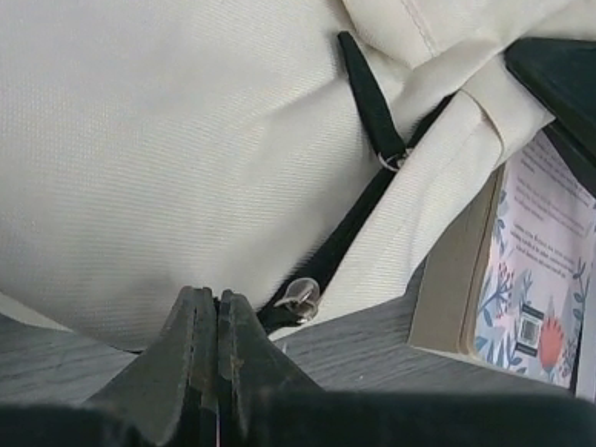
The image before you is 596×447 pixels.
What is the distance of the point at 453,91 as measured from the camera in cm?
24.6

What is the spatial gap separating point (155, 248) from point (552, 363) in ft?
0.820

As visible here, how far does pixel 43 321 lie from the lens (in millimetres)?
161

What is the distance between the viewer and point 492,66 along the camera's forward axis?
0.848 ft

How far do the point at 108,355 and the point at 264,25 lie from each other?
11.5 cm

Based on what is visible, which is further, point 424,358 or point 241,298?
point 424,358

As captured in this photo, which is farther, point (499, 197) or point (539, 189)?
point (539, 189)

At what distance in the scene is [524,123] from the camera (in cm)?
26.4

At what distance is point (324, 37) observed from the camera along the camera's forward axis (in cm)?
21.3

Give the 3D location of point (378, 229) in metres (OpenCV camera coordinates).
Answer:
(0.027, 0.002, 0.210)

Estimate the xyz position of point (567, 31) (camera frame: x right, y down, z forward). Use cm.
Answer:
(11.4, -8.2, 27.2)

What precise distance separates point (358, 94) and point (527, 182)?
0.122 m

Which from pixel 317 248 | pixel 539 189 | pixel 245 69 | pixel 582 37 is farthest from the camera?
pixel 539 189

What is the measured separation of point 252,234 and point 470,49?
0.393 ft

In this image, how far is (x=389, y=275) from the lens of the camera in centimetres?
21.4

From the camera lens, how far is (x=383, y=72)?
0.231 metres

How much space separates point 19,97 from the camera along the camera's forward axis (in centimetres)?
14.2

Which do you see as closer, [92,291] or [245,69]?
[92,291]

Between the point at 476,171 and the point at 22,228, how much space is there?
0.580 feet

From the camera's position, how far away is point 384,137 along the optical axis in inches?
8.87

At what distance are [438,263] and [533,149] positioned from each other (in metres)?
0.075

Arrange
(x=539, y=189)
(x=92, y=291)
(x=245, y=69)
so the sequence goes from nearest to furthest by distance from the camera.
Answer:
1. (x=92, y=291)
2. (x=245, y=69)
3. (x=539, y=189)

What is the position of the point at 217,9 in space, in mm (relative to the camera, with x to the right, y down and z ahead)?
(-25, -64, 181)
